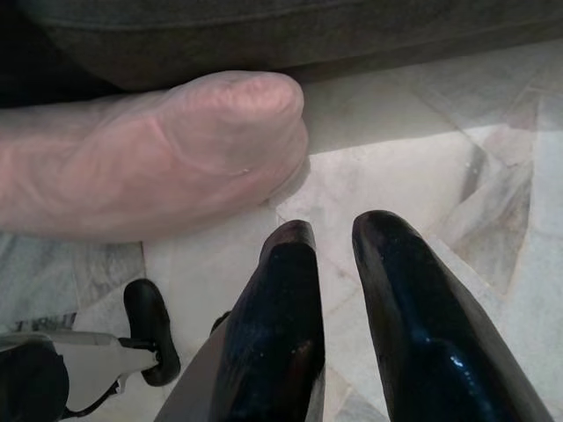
Depth to the spot at pixel (99, 34), please. Reply in plain English.

Roughly 255 millimeters from the viewpoint.

In this picture, how far from the camera is the spot at pixel (369, 26)? Reply in plain English.

I'd say 292 millimeters.

distance from the spot at pixel (417, 76) to the spot at pixel (391, 232)? Reply in plain English.

Estimated: 642 millimeters.

Is the spot at pixel (417, 76) more distant from the camera than 300 millimeters?

Yes.

Give the depth of the spot at pixel (129, 245) relative to the camera. Reply in plain English.

Maybe 659 millimeters.

The spot at pixel (294, 310) is how far from the camera? Reply in plain English.

59 millimeters, roughly.

Work out whether the spot at pixel (391, 232) or the spot at pixel (339, 363) is the more distant one. Reply in plain English.

The spot at pixel (339, 363).

How far is the spot at pixel (129, 245) from the spot at pixel (369, 26)? Reply in plain English.

It comes to 557 millimeters.

